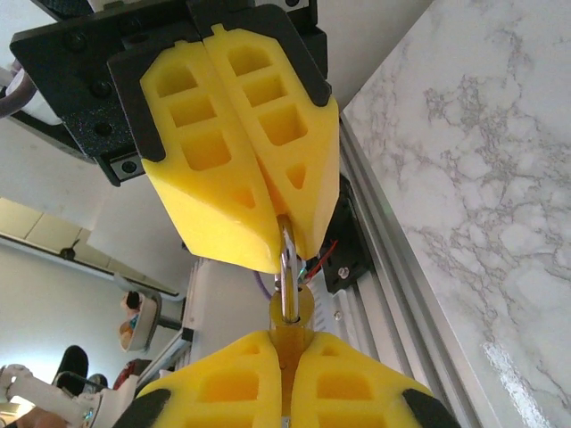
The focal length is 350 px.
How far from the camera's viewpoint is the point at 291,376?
75mm

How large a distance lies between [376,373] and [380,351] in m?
0.294

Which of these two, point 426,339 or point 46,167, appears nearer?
point 426,339

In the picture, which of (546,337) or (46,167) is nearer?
(546,337)

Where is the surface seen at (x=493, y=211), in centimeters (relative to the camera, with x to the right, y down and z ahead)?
(17.8, -0.4, 29.8)

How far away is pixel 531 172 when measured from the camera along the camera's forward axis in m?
0.285

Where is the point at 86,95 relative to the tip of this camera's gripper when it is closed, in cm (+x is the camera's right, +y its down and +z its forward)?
(-6.4, -7.5, 1.9)

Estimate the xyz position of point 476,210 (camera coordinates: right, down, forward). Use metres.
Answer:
(0.172, -0.005, 0.312)

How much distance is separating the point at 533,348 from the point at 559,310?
30 mm

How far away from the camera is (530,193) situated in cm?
27.8

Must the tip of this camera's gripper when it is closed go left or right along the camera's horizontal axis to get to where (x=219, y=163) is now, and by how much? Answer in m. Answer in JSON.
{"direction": "left", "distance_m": 0.018}

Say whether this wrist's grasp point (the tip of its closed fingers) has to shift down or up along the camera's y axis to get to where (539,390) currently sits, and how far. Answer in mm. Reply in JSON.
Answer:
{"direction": "down", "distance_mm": 74}

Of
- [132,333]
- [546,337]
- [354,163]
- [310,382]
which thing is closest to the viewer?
[310,382]

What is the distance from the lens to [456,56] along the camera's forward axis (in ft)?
1.402

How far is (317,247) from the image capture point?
8.5 cm

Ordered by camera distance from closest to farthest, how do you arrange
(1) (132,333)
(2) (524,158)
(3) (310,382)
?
(3) (310,382), (2) (524,158), (1) (132,333)

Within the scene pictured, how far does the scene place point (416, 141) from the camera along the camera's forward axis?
423mm

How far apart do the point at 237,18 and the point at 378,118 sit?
0.452 metres

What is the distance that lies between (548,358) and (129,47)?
0.282 m

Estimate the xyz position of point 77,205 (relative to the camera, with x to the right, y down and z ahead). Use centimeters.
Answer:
(-114.7, -6.3, 192.2)

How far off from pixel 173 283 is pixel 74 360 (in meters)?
0.862

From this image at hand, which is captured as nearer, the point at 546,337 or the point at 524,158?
the point at 546,337

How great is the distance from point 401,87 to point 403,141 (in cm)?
10.7

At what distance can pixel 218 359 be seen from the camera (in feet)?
0.246

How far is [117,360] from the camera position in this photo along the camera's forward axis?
2.751 m

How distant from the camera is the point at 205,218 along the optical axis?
83mm

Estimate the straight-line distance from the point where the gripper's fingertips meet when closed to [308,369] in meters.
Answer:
0.023
